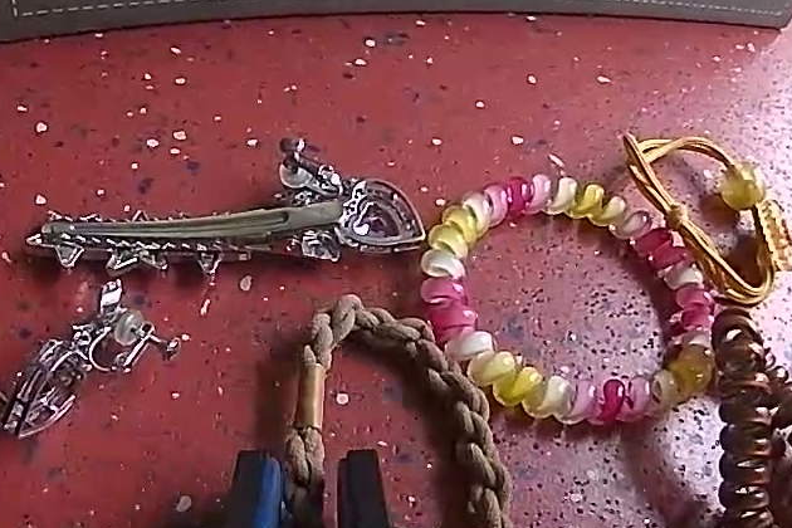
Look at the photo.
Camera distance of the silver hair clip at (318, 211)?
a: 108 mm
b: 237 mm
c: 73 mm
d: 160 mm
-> d
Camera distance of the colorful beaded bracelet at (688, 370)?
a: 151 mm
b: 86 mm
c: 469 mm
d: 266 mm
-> a
